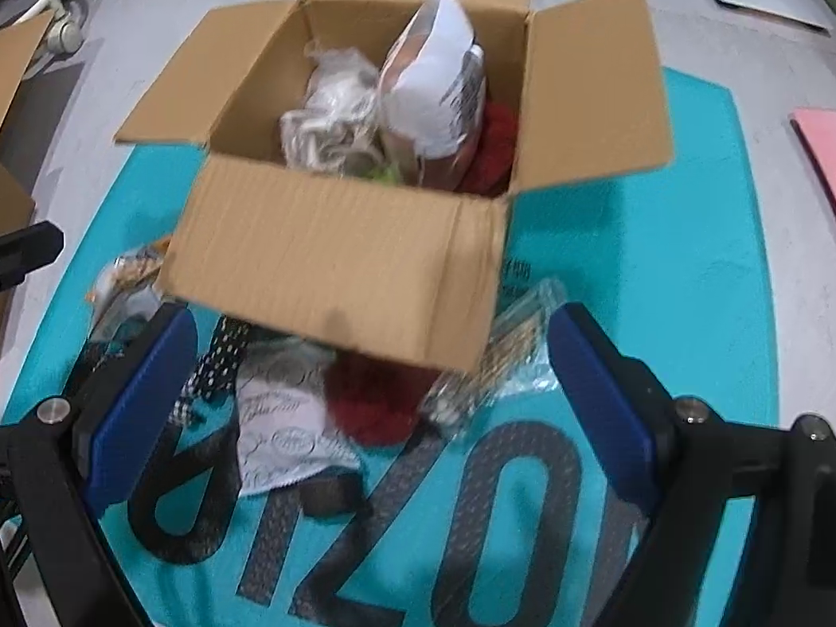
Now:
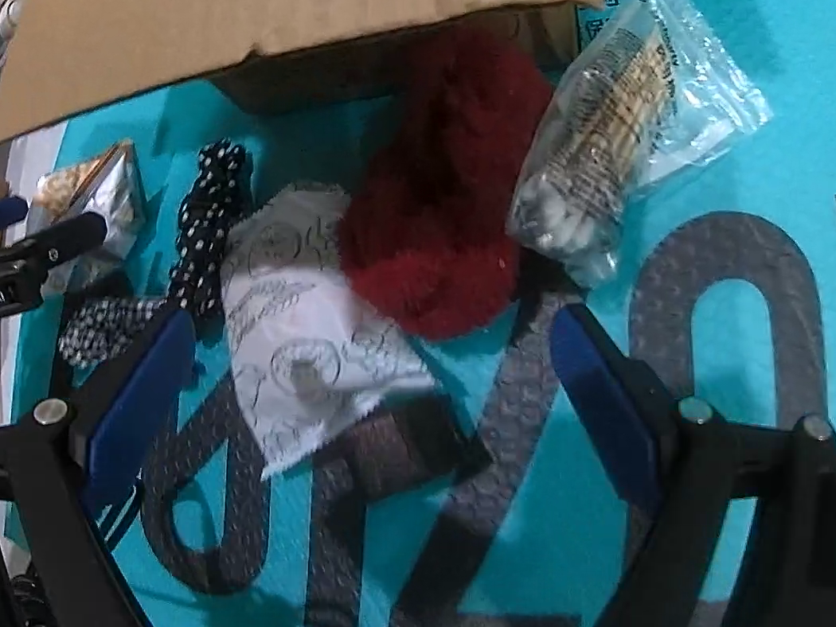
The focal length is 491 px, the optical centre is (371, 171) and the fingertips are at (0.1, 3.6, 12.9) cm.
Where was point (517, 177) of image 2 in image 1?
[430, 386]
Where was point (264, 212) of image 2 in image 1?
[280, 346]
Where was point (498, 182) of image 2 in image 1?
[420, 385]
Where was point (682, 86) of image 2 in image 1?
[539, 351]
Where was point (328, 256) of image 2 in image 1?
[318, 388]
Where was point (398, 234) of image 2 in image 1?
[362, 393]
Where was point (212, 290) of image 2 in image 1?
[231, 377]
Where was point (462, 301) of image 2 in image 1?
[384, 433]
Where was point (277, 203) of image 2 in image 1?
[292, 346]
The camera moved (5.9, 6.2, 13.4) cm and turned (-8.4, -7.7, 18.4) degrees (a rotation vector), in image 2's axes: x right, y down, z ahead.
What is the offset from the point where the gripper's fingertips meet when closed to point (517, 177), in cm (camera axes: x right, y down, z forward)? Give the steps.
In image 1: (430, 386)
Lens distortion: too large to triangulate
Estimated depth ≈ 15.1 cm
Right of the camera = (x - centre x) · depth / focal length = (517 - 371) · 15.1 / 491 = 4.5 cm
Down from the camera = (y - centre y) · depth / focal length = (177 - 171) · 15.1 / 491 = 0.2 cm
From the fingertips = (right, down, depth) - fingertips = (4.5, 0.2, 15.1) - (0.1, 3.6, 12.9) = (4.4, -3.4, 2.2) cm
Would closing now pinch that exact spot? no
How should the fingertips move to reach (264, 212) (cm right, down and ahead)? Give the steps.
In image 1: (280, 346)
Lens distortion: small
With the camera's turn undone = (280, 346) rotated by (8.4, 7.7, -18.4) degrees = (394, 277)
Parallax in x = 394 - 264 = 130 px
Pixels from centre = 394 - 371 = 23 px
Depth = (focal length · move right - pixels from centre · move ahead) / parallax = (491 · 5.9 - 23 · 13.4) / 130 = (2896.9 - 308.2) / 130 = 2588.7 / 130 = 19.9 cm
Right of the camera = (x - centre x) · depth / focal length = (264 - 371) · 19.9 / 491 = -4.3 cm
Down from the camera = (y - centre y) · depth / focal length = (212 - 171) · 19.9 / 491 = 1.7 cm
From the fingertips = (right, down, depth) - fingertips = (-4.3, 1.7, 19.9) - (0.1, 3.6, 12.9) = (-4.4, -1.9, 7.0) cm
Would closing now pinch that exact spot? no
